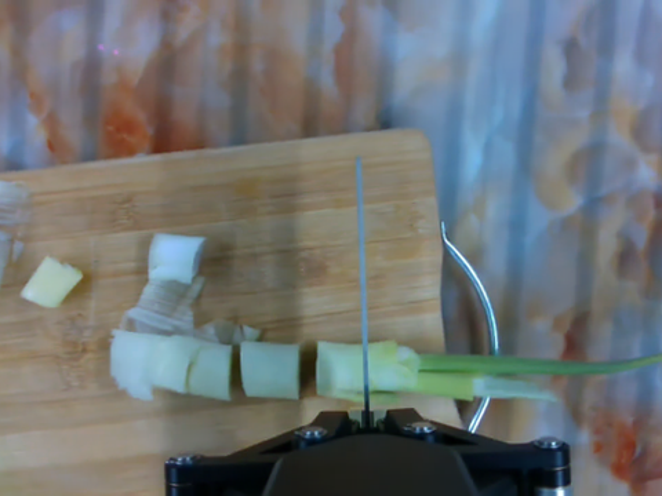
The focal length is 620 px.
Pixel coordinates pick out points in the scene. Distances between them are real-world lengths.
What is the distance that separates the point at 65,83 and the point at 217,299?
14.6 centimetres

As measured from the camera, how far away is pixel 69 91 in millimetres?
355

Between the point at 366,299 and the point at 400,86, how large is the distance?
0.393 ft

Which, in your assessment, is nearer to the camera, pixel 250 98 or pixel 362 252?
pixel 362 252

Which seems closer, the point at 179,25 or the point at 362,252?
the point at 362,252

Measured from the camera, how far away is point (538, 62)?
0.340 metres

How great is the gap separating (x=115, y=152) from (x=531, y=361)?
0.852ft

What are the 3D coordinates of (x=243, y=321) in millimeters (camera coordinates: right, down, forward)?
(-47, 40, 339)

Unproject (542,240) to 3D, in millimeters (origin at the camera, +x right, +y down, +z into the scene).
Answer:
(119, -4, 345)

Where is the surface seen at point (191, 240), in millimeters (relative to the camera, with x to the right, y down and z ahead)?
(-72, -4, 329)

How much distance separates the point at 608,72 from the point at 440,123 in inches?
3.82

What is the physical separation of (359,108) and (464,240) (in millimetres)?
94

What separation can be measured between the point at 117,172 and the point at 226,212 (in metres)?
0.060

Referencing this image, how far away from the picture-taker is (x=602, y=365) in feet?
1.136

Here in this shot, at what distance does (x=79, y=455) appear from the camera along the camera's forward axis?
1.143ft

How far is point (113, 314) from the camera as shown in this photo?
342mm

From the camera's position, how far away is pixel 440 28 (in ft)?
1.121

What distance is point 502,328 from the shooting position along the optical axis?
348 millimetres

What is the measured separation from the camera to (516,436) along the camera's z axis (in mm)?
350

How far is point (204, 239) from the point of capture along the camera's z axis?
33.2cm
